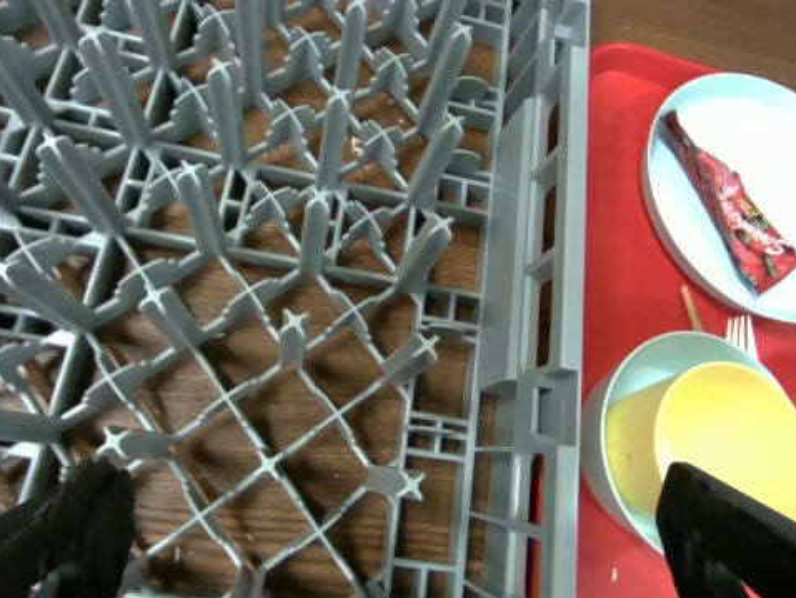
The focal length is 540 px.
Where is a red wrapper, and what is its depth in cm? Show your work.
Pixel: (766, 257)
Endpoints: (672, 137), (781, 278)
Size in the image = sqrt((781 - 672)^2 + (278 - 137)^2) = 178 px
True size ≈ 11.7 cm
Distance from the camera = focal length * true size / size in the image = 540 * 11.7 / 178 = 35.5 cm
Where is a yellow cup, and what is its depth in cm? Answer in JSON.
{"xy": [715, 418], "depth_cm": 23.4}
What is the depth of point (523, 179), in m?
0.283
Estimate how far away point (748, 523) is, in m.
0.071
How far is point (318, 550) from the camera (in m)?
0.263
